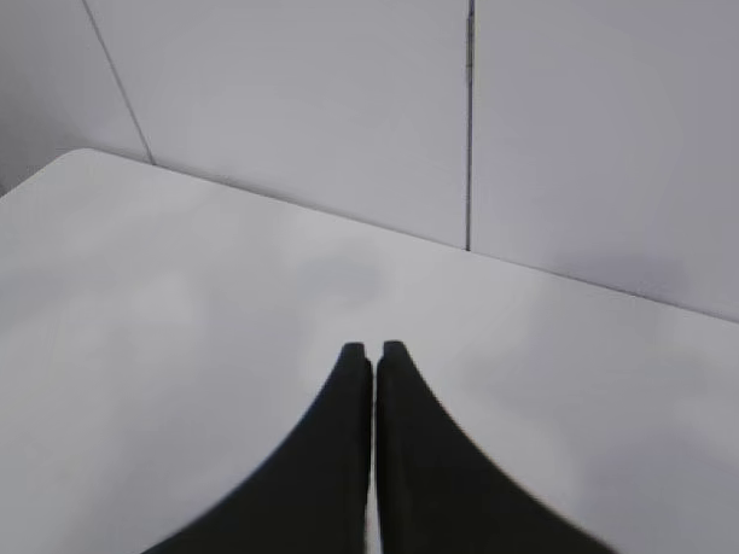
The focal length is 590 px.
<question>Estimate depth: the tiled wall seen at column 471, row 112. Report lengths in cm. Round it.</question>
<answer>42 centimetres</answer>
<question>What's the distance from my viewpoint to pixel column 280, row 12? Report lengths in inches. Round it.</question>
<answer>17 inches</answer>
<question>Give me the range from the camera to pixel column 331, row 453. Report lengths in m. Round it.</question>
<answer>0.08 metres</answer>
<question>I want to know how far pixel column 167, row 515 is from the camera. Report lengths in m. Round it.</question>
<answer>0.40 metres</answer>
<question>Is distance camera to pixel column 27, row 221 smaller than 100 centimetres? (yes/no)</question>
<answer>Yes</answer>
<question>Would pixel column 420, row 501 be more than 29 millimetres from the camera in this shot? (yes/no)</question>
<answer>Yes</answer>
